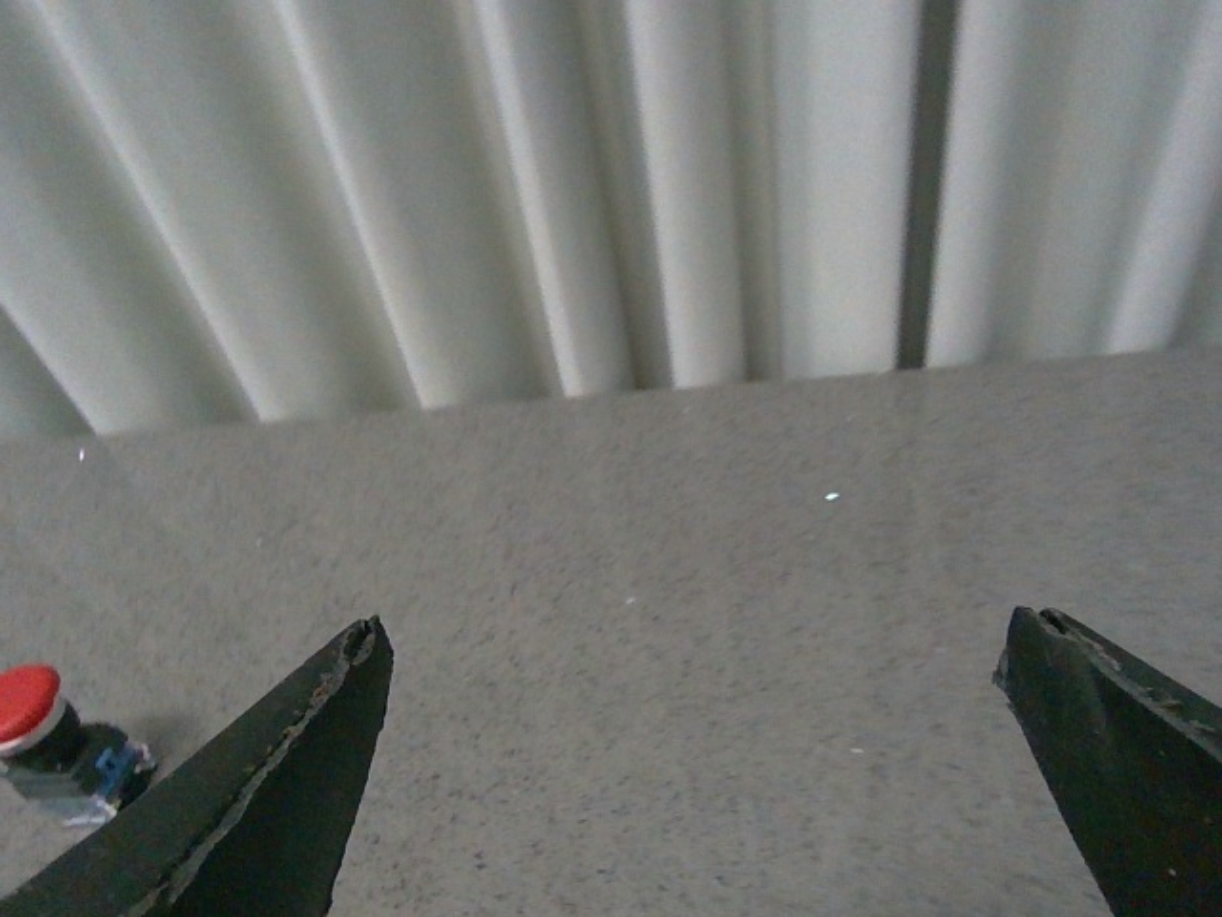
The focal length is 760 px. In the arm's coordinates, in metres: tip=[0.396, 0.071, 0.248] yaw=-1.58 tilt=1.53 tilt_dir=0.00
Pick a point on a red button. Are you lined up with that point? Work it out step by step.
Red button: at (27, 686)
Spot straight below the gripper: below the picture
Error right in the picture ≈ -0.295 m
Error up in the picture ≈ 0.152 m
Picture right, in the arm's axes = (cos(yaw), sin(yaw)) = (cos(-1.58), sin(-1.58)) = (-0.009, -1.000)
Picture up, in the arm's axes = (-sin(yaw), cos(yaw)) = (1.000, -0.009)
Move = error right × picture right + error up × picture up = -0.295 × (-0.009, -1.000) + 0.152 × (1.000, -0.009) = (0.155, 0.294) m
Target = tip + move = (0.396, 0.071) + (0.155, 0.294) = (0.551, 0.365) m
Length of the move = √(0.155² + 0.294²) = 0.332 m
Lined up (within 0.02 m)? 0.332 ≥ 0.02, so no
